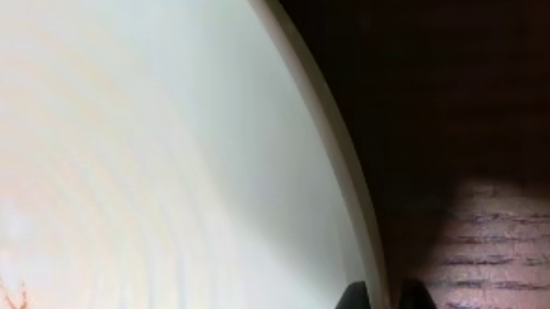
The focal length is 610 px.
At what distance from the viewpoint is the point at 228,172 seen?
0.376 ft

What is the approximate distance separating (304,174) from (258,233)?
15 millimetres

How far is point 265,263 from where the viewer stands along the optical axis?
115 millimetres

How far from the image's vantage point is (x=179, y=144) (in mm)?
118

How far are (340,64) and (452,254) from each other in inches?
1.71

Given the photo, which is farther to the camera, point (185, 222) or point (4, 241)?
point (4, 241)

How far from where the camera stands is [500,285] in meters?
0.115

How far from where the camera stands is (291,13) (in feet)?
0.386

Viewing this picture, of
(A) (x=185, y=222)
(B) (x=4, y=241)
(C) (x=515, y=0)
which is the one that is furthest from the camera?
(B) (x=4, y=241)

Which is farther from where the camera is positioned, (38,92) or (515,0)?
(38,92)

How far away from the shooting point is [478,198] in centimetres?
11.2

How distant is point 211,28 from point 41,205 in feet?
0.185

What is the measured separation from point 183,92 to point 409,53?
0.138 ft

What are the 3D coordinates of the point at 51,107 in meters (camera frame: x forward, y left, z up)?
(0.128, 0.043, 0.010)

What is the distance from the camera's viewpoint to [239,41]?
0.353 feet

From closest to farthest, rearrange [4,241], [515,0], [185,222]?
[515,0]
[185,222]
[4,241]

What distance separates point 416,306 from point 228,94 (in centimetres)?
5.0

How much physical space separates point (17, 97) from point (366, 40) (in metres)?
0.071

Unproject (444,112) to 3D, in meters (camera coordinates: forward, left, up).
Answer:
(0.110, -0.032, 0.008)

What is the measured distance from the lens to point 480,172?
0.110m

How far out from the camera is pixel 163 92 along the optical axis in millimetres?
116

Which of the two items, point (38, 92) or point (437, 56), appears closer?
point (437, 56)

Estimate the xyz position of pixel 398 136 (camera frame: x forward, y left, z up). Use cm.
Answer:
(11.5, -2.4, 0.3)
